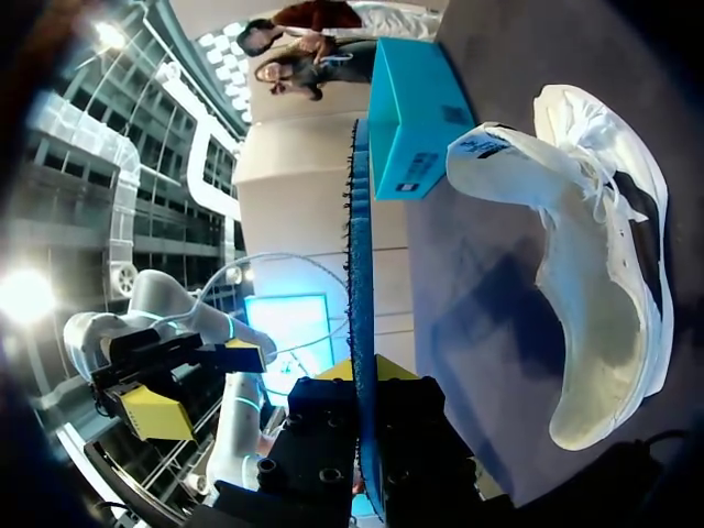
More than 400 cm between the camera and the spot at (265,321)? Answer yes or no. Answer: No
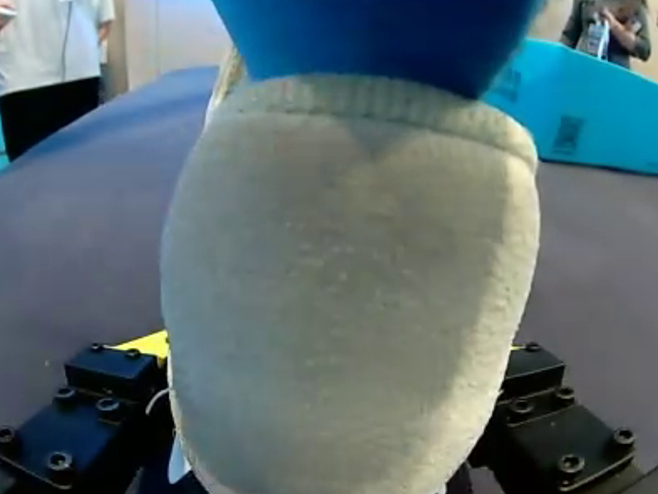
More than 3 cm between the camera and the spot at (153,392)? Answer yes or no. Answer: Yes
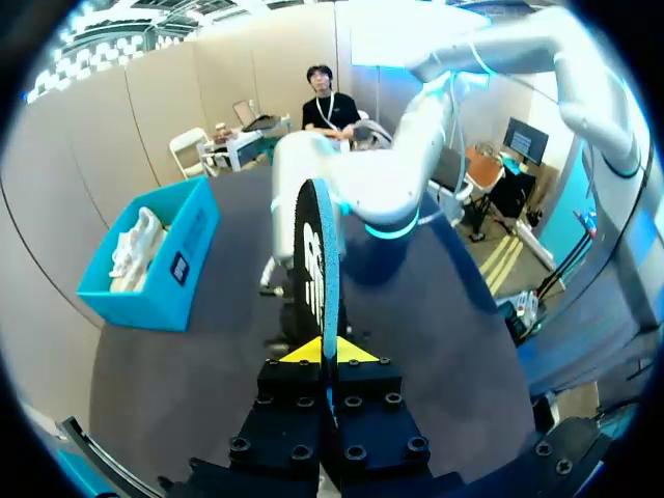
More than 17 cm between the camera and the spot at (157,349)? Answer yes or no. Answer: Yes
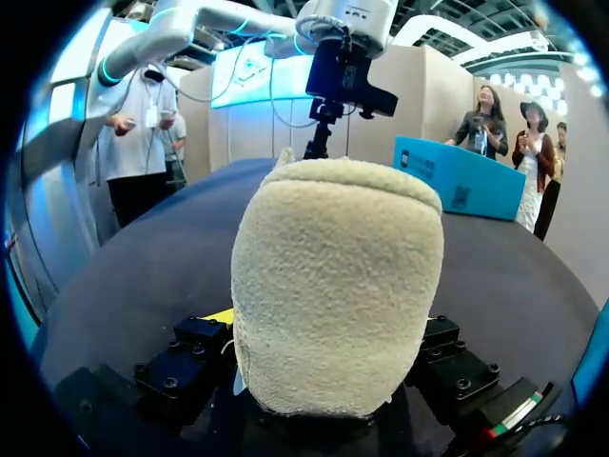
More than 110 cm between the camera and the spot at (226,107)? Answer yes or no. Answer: Yes
